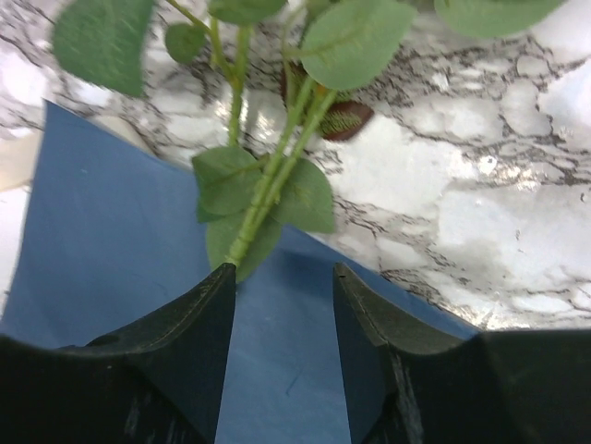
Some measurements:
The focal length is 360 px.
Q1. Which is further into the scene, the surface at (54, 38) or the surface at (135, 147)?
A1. The surface at (135, 147) is farther.

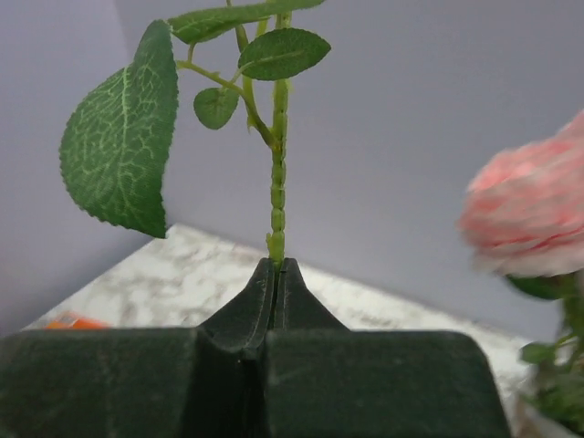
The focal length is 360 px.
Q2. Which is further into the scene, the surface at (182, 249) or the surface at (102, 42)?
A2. The surface at (182, 249) is farther.

